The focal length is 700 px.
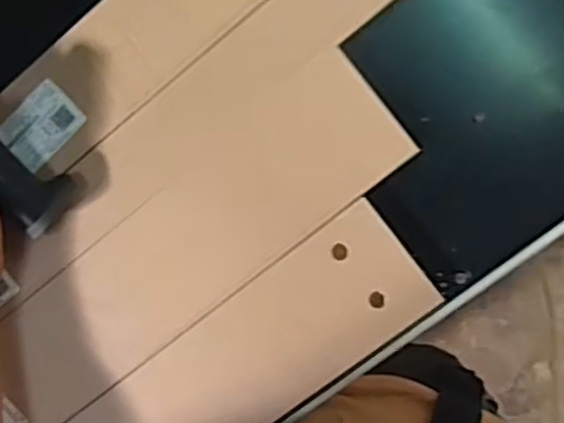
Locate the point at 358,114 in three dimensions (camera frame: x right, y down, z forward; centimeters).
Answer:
(4.6, -5.9, 48.6)

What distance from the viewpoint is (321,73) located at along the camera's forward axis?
485mm

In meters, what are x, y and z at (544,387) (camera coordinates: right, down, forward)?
(0.495, 0.345, 1.459)

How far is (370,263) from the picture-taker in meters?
0.484

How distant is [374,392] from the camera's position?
0.567 metres

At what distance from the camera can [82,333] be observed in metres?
0.467

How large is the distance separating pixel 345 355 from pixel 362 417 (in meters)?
0.080

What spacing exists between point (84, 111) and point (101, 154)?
31 millimetres

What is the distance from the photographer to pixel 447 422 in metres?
0.530

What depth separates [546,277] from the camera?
1.450 m

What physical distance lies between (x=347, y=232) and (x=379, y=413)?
5.97 inches

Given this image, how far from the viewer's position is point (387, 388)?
0.573 meters

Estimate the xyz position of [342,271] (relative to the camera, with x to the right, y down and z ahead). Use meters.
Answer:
(0.038, 0.041, 0.483)

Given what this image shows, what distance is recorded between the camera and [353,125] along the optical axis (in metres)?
0.486

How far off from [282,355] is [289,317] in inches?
1.02

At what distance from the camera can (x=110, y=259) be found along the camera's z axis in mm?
471
